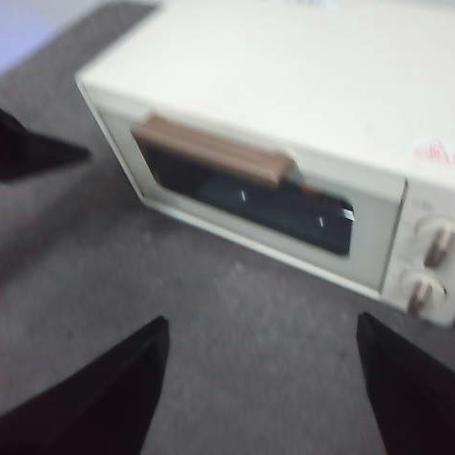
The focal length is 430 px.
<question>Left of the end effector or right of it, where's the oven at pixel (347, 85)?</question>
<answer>right</answer>
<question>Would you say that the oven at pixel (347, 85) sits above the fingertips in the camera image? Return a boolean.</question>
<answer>True</answer>
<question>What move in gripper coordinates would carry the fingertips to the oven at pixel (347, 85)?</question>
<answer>6.5 centimetres right; 5.4 centimetres up; 23.7 centimetres forward</answer>
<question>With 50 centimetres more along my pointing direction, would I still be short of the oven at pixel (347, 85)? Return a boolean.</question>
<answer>False</answer>
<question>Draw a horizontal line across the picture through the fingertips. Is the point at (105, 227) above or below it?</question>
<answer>Above</answer>
